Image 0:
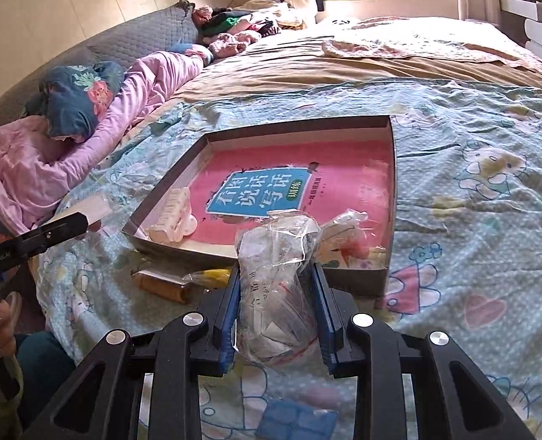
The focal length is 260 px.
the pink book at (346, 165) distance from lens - 30.2 centimeters
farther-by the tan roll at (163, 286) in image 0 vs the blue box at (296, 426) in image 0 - 12.1 centimeters
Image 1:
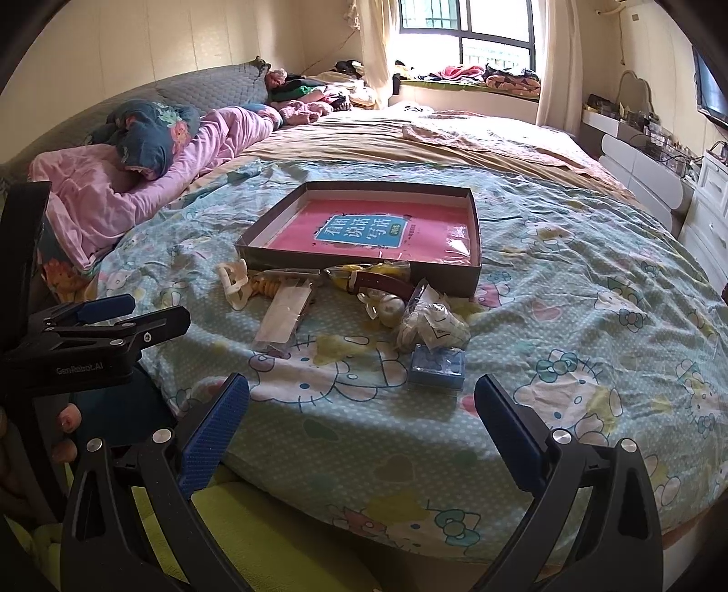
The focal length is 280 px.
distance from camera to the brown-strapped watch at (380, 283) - 24.8 centimeters
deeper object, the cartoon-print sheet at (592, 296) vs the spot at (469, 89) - the spot at (469, 89)
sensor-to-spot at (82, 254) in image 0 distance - 35.7 centimeters
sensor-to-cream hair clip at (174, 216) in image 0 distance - 28.3 centimeters
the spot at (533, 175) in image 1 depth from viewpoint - 56.8 centimeters
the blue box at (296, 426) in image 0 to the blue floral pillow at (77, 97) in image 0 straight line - 86.1 centimeters
